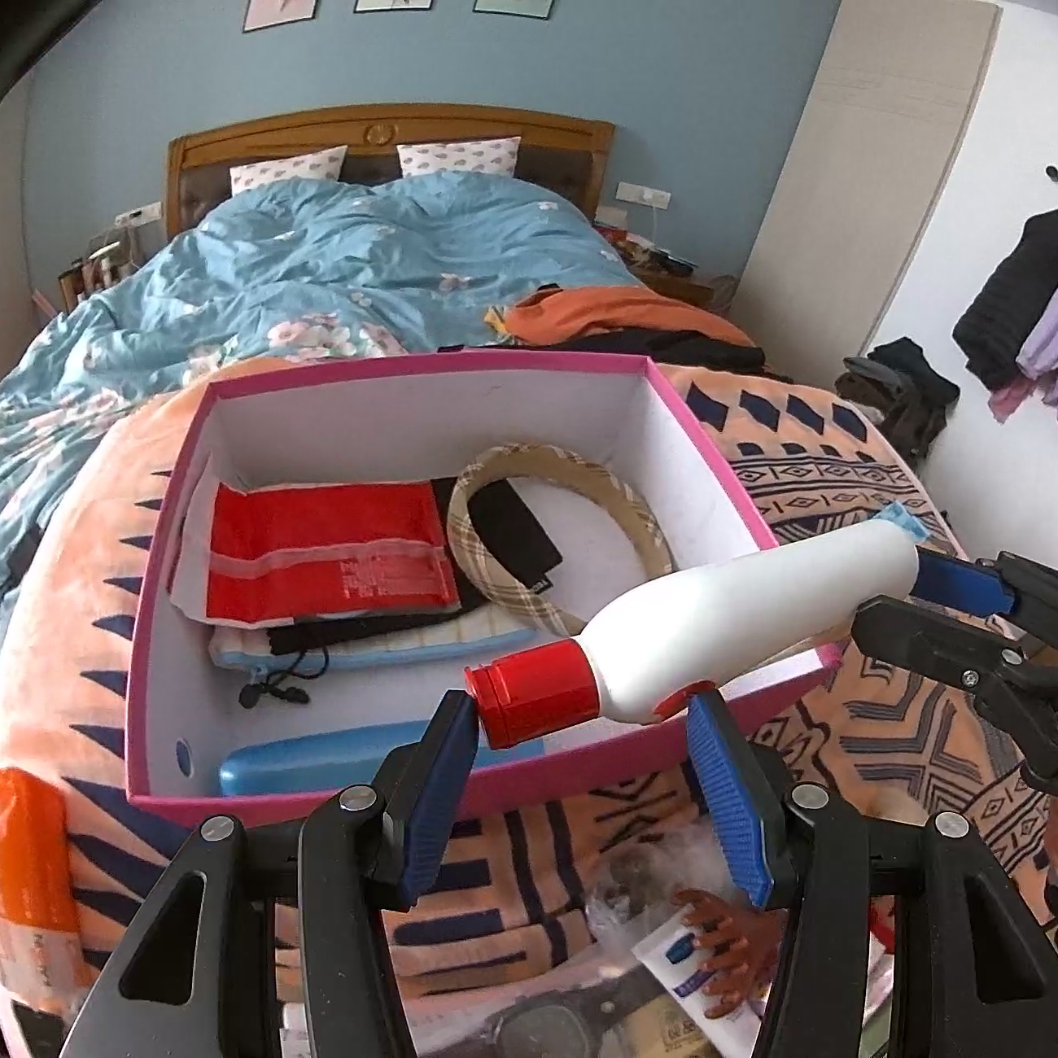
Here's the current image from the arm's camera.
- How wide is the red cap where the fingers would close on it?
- 2.8 centimetres
